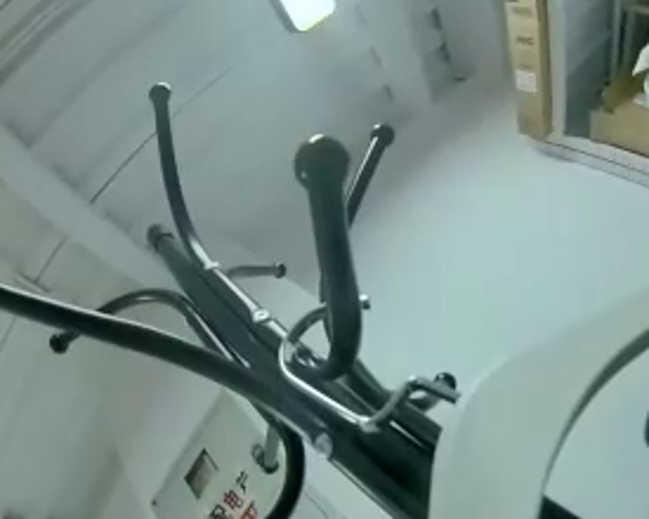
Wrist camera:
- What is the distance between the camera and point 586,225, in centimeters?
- Estimated at 106.1 centimeters.
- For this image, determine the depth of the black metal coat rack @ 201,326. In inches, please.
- The depth is 11.0 inches.
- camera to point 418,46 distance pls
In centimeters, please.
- Around 186.3 centimeters.
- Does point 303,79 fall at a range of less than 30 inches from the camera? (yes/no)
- No.
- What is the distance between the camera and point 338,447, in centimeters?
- Roughly 16.1 centimeters.
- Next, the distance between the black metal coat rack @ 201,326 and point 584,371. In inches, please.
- Approximately 10.1 inches.
